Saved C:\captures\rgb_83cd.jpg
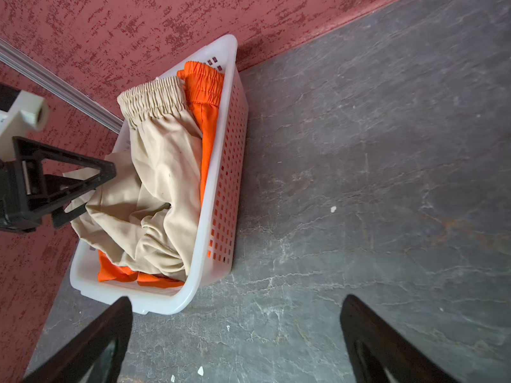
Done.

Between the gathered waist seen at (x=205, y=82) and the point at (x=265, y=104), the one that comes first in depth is the gathered waist seen at (x=205, y=82).
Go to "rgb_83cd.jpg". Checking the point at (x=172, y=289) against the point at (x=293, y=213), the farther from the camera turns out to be the point at (x=293, y=213).
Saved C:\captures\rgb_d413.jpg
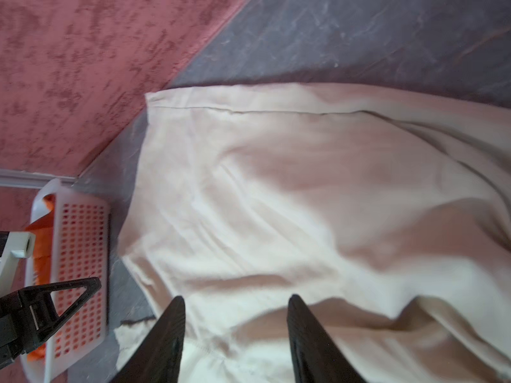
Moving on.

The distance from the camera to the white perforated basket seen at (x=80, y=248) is 0.389 meters.
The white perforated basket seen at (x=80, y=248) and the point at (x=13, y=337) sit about 0.195 meters from each other.
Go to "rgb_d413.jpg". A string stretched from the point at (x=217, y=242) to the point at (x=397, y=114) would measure 0.214 meters.
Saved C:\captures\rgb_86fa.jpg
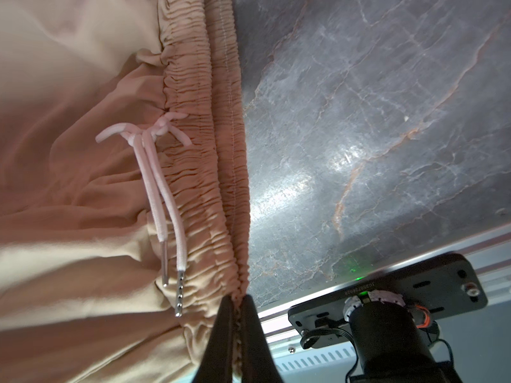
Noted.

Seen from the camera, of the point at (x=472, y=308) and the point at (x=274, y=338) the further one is the point at (x=274, y=338).
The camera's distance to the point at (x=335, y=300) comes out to 0.258 meters.
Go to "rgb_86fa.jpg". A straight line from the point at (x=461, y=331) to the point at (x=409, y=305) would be 0.088 meters long.
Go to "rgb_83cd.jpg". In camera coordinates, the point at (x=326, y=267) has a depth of 0.236 meters.
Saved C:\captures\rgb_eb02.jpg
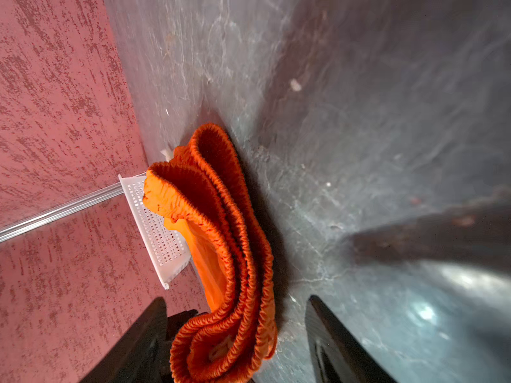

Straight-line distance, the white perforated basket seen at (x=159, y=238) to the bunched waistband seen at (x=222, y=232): 0.541 meters.
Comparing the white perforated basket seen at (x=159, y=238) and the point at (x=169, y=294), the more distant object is the point at (x=169, y=294).
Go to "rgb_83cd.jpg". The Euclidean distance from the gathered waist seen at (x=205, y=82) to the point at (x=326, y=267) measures 0.238 meters.
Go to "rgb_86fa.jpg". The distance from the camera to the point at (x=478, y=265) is 0.243 meters.
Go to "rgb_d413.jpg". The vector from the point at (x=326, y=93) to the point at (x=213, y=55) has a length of 0.185 meters.
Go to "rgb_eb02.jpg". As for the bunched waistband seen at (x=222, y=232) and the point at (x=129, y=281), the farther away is the point at (x=129, y=281).
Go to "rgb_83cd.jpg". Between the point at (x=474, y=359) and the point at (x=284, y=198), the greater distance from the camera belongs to the point at (x=284, y=198).
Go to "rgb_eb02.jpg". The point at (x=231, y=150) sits 0.144 meters from the camera.
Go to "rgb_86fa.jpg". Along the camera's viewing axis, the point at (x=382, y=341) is 0.214 meters out.
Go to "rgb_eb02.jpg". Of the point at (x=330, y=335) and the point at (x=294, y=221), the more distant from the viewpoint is the point at (x=294, y=221).
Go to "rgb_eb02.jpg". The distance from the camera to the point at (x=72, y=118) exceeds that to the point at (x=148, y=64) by 0.257 meters.
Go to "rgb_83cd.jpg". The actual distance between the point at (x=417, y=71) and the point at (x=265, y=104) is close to 0.200 meters.
